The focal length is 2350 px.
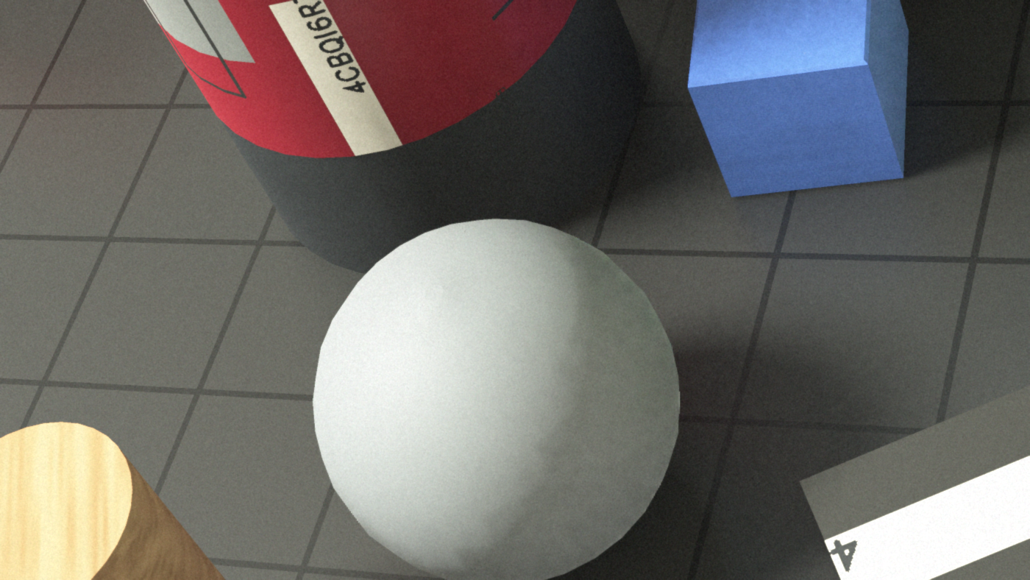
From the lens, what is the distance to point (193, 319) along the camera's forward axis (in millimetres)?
515

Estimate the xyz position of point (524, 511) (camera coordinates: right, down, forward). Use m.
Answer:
(0.002, 0.038, 0.401)

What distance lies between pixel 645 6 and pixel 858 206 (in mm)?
83

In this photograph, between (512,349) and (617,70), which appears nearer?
(512,349)

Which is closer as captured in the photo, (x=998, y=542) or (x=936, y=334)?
(x=998, y=542)

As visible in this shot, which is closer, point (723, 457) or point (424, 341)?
point (424, 341)

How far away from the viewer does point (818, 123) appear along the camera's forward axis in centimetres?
46.3

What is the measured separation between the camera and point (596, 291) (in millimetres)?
410

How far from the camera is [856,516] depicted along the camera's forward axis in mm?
409

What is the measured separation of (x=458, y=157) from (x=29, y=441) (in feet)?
0.364

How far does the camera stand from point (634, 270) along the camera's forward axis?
0.483 m

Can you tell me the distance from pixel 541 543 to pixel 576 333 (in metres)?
0.037

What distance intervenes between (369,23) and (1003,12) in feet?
0.455

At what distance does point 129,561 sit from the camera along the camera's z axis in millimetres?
393

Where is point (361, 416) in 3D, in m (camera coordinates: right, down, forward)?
(-0.026, 0.022, 0.405)

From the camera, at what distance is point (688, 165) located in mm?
495

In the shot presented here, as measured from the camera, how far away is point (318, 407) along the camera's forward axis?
1.373 ft

